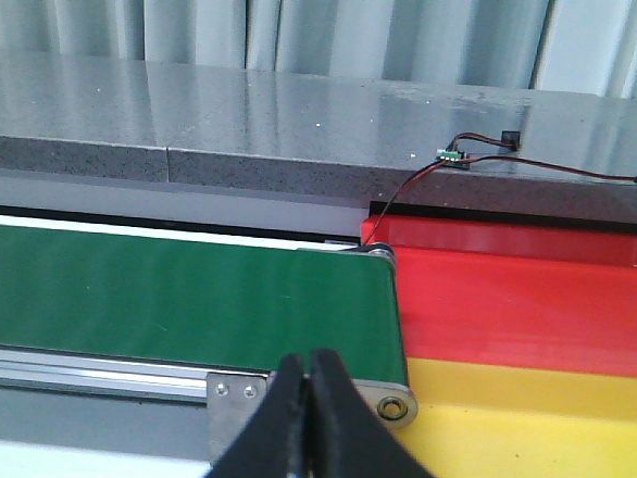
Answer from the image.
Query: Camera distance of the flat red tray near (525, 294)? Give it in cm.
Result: 51.4 cm
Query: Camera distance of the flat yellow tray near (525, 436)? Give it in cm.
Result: 35.0 cm
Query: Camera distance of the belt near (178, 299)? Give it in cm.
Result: 35.2 cm
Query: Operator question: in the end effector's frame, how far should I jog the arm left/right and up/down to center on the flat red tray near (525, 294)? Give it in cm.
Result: Right: 20.6 cm / down: 15.1 cm
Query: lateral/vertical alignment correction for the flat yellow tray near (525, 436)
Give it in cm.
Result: Right: 13.9 cm / down: 16.6 cm
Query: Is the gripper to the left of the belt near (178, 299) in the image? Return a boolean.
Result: False
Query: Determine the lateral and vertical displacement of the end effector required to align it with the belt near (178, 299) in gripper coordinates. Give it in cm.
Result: Left: 8.7 cm / down: 8.4 cm
